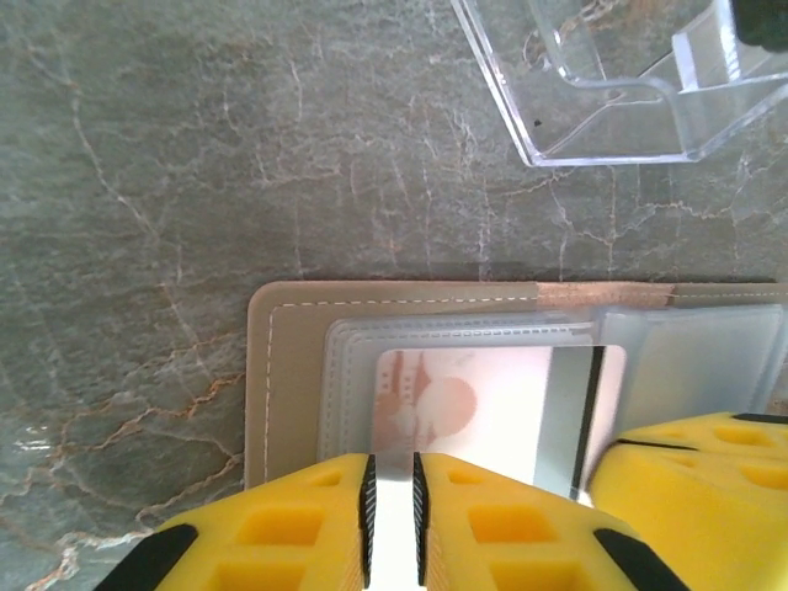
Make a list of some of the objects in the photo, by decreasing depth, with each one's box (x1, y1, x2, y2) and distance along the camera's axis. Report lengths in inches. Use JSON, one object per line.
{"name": "clear plastic tray", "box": [452, 0, 788, 166], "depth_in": 3.7}
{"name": "beige card wallet", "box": [245, 282, 788, 486], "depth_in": 3.4}

